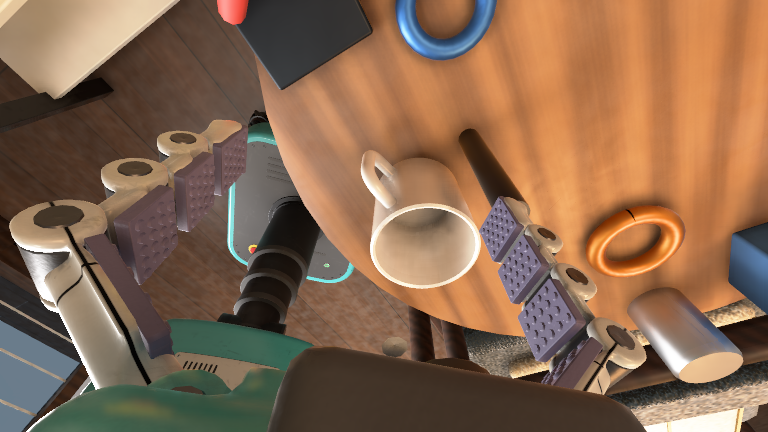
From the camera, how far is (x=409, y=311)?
103.7 cm

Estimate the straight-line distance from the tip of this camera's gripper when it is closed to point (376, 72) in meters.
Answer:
0.16

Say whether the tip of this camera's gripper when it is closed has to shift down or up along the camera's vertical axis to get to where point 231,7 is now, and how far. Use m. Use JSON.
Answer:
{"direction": "up", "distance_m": 0.107}

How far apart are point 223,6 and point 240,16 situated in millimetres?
19

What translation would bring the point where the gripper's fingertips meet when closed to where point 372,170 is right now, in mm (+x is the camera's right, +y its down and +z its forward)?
(-5, -20, 96)

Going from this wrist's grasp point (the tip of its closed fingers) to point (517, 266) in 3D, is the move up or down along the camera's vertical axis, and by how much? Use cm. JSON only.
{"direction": "down", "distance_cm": 3.5}

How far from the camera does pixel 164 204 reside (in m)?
0.09

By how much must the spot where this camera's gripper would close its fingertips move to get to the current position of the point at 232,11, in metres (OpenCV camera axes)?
(-0.088, -0.109, 0.045)

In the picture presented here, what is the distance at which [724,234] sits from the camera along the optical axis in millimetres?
363

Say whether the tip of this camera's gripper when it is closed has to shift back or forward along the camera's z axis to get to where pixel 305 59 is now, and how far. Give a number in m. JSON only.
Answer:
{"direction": "forward", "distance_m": 0.101}

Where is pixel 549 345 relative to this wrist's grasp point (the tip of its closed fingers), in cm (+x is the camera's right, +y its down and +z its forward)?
(5.7, 5.6, -4.8)

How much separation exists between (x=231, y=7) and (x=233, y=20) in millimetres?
31

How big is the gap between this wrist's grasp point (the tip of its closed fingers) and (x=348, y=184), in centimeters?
18.6

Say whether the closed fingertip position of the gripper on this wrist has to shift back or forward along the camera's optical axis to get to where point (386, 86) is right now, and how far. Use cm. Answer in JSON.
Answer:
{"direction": "forward", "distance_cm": 12.8}

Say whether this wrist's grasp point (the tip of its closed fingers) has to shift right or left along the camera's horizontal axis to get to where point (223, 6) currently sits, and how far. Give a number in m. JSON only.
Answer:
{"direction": "left", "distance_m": 0.092}

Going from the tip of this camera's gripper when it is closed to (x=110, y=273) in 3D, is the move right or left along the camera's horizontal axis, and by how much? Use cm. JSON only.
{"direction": "left", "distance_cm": 5.0}

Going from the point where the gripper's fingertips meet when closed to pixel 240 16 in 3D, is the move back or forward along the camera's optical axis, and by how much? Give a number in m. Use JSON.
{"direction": "forward", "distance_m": 0.059}

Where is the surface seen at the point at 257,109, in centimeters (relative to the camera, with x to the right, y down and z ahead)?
(-44.4, -37.4, 111.4)

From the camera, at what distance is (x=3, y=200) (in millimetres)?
1337
